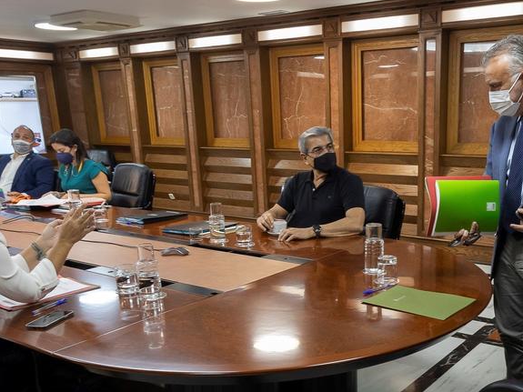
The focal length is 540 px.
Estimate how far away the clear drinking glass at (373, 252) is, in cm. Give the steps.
Opposite edges: (374, 222), (372, 275)
Actual size: about 20.3 cm
Size in the image = sqrt((374 - 372)^2 + (275 - 222)^2) = 53 px
Depth = focal length * actual size / size in the image = 540 * 20.3 / 53 = 206.8 cm
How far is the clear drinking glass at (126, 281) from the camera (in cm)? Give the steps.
Opposite edges: (127, 265), (127, 297)
Actual size: about 11.2 cm
Size in the image = 297 - 265 = 32 px
Depth = focal length * actual size / size in the image = 540 * 11.2 / 32 = 189.0 cm
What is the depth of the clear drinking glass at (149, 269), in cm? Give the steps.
Opposite edges: (142, 243), (152, 302)
Actual size: about 20.3 cm
Size in the image = sqrt((152 - 142)^2 + (302 - 243)^2) = 60 px
Depth = focal length * actual size / size in the image = 540 * 20.3 / 60 = 182.7 cm
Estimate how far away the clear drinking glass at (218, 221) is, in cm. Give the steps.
Opposite edges: (215, 202), (218, 245)
Actual size: about 21.9 cm
Size in the image = sqrt((218 - 215)^2 + (245 - 202)^2) = 43 px
Depth = focal length * actual size / size in the image = 540 * 21.9 / 43 = 275.0 cm
